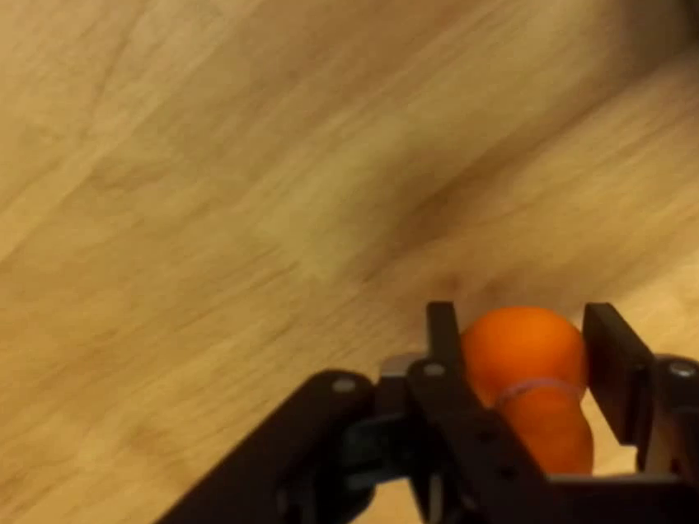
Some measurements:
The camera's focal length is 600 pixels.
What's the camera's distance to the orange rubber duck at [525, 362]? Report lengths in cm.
Estimated at 14.6 centimetres.
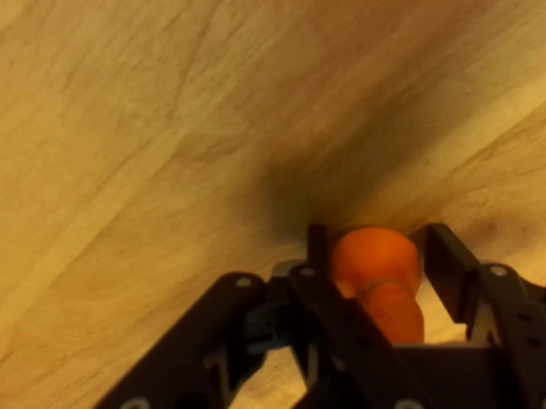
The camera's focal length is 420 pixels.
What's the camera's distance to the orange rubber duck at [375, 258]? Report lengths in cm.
Estimated at 14.8 centimetres.
